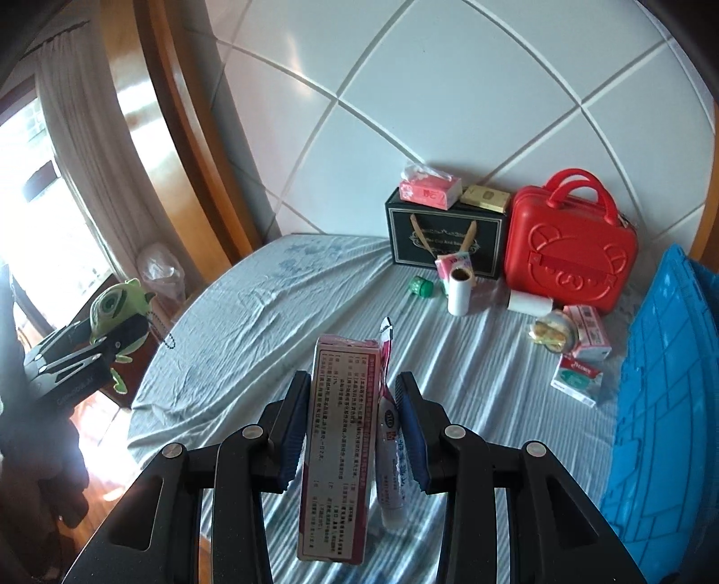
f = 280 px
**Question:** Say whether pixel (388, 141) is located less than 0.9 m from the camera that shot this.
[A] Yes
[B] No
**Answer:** [A]

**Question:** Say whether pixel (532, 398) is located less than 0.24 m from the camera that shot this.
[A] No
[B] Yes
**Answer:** [A]

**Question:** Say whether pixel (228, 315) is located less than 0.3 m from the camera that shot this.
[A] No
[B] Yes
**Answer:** [A]

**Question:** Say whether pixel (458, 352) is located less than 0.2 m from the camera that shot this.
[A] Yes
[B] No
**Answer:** [B]

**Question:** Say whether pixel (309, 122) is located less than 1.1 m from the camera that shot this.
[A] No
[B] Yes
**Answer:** [B]

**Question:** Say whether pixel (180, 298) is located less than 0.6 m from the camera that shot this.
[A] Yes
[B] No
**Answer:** [B]

